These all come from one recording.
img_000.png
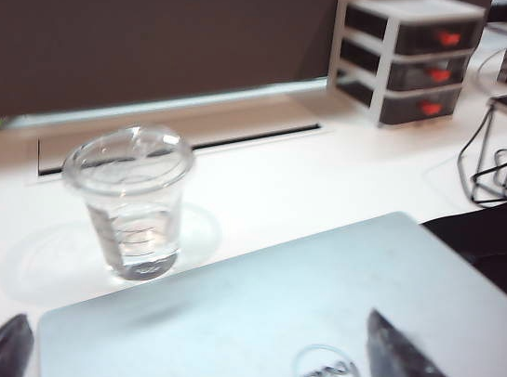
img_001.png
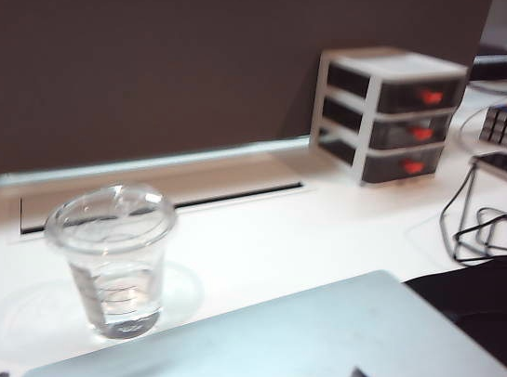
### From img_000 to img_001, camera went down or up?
up

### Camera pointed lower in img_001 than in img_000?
no

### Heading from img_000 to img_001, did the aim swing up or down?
up

